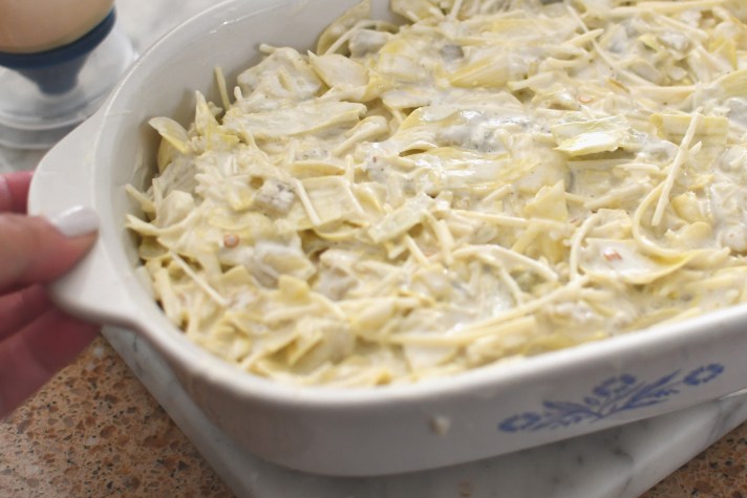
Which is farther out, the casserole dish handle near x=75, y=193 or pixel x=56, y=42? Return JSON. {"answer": "pixel x=56, y=42"}
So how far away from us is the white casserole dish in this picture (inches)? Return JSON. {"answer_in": 22.0}
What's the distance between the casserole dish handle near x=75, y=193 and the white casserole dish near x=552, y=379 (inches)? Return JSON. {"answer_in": 7.2}
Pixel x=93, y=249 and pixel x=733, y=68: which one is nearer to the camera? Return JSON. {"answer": "pixel x=93, y=249"}
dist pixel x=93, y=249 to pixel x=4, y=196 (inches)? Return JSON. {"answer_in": 2.8}
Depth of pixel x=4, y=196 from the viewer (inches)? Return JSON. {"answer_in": 25.2}
